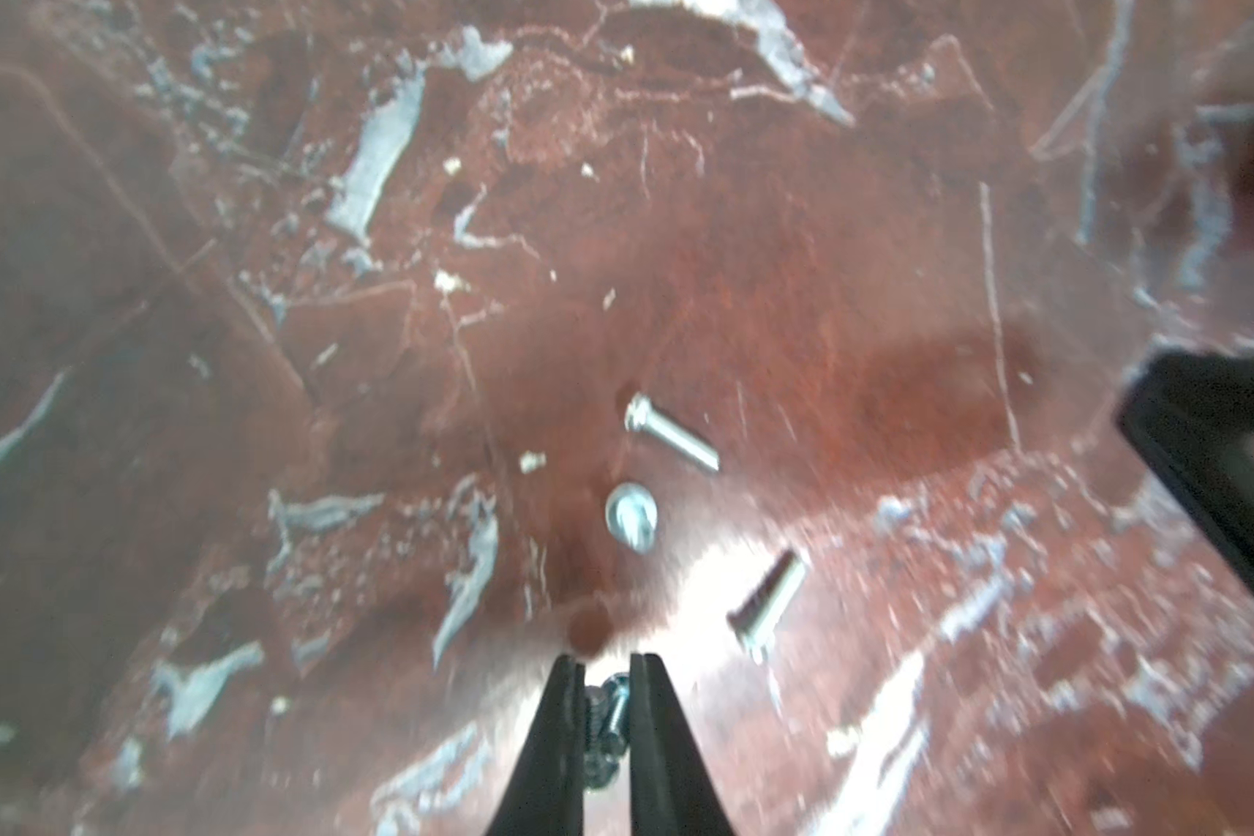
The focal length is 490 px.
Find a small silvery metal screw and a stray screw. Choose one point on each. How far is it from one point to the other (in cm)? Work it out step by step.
Small silvery metal screw: at (647, 419), depth ≈ 10.7 cm
Stray screw: at (755, 618), depth ≈ 11.7 cm
Difference across the image ≈ 5.2 cm
Depth difference = 11.7 − 10.7 = 1.0 cm
Straight-line distance = √(difference across the image² + depth difference²) = √(5.2² + 1.0²) = 5.3 cm
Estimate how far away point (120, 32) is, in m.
0.095
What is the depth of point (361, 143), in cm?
10.0
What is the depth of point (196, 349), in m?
0.101
